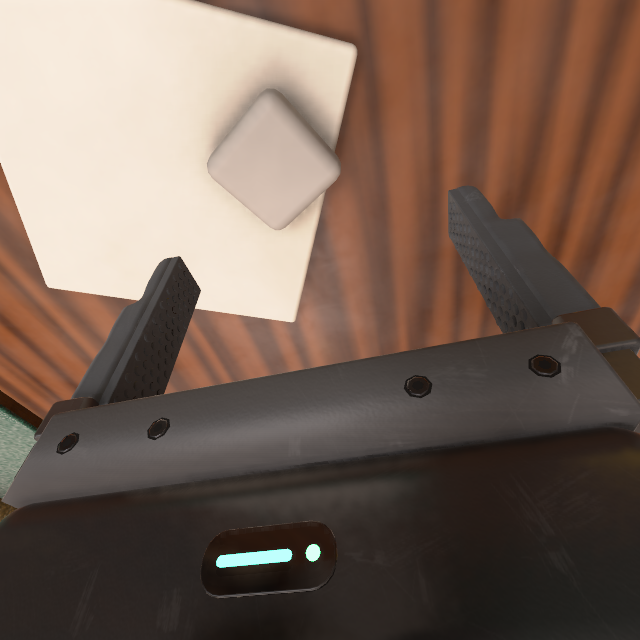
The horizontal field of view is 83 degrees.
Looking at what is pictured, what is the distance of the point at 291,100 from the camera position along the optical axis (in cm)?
19.9

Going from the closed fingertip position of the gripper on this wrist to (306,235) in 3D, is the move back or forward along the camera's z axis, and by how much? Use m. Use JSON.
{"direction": "forward", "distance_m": 0.105}

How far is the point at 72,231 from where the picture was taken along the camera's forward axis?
0.250 metres

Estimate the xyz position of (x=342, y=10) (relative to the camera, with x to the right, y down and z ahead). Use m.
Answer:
(0.011, -0.155, 0.180)

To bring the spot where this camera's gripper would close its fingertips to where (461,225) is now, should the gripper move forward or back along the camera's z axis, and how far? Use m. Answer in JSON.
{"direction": "back", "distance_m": 0.025}

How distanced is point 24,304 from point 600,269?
0.478 m

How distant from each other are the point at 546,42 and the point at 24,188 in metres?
0.317

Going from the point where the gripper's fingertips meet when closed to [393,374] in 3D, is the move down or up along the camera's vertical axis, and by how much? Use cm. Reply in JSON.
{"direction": "down", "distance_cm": 4.2}

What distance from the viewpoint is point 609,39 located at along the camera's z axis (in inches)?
7.46

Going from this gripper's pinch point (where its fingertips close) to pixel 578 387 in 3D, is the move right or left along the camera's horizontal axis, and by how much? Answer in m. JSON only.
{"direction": "right", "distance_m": 0.043}

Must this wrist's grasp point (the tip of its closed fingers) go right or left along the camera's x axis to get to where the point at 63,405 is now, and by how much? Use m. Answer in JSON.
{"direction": "left", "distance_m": 0.066}

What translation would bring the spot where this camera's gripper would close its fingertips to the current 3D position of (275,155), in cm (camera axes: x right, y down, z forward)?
(-2.1, -5.9, 4.6)

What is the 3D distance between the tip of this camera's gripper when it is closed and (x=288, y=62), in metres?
0.109

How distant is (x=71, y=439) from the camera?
74 millimetres

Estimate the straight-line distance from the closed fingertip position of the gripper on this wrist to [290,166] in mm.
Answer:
75

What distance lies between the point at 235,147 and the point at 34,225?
0.530ft

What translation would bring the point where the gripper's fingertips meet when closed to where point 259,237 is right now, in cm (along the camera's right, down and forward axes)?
(-4.0, -2.7, 10.5)

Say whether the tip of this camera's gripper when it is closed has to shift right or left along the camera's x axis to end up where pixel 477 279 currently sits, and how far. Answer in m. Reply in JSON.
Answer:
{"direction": "right", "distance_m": 0.056}

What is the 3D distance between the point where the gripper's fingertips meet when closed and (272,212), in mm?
81

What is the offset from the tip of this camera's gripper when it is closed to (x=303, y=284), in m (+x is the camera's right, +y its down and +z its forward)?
(-0.010, 0.003, 0.137)
